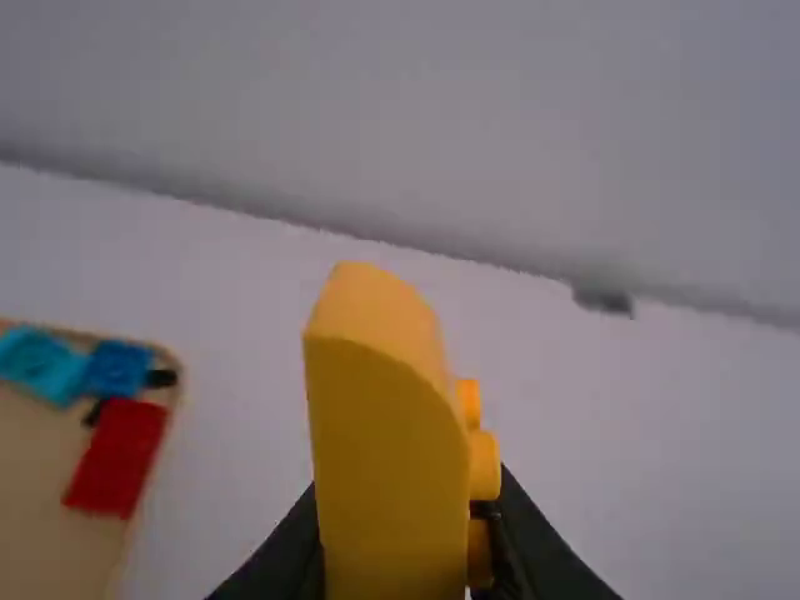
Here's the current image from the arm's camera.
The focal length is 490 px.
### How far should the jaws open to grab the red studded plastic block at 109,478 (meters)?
0.035 meters

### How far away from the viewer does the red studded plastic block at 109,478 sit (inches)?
That's 10.9 inches.

